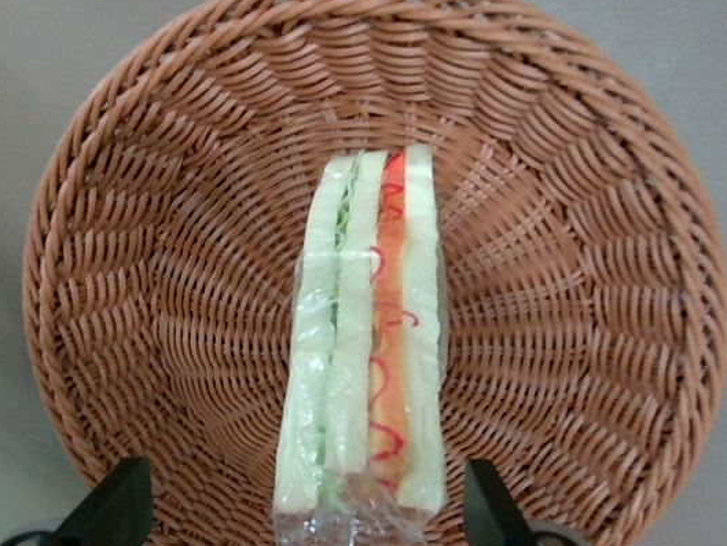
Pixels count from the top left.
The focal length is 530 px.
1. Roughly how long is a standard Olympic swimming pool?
50 metres.
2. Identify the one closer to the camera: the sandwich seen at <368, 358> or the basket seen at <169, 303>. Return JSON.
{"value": "sandwich"}
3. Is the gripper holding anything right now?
No, its jaws look empty.
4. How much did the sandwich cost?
Can't tell from the photo.
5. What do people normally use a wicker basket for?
Holding or carrying things.
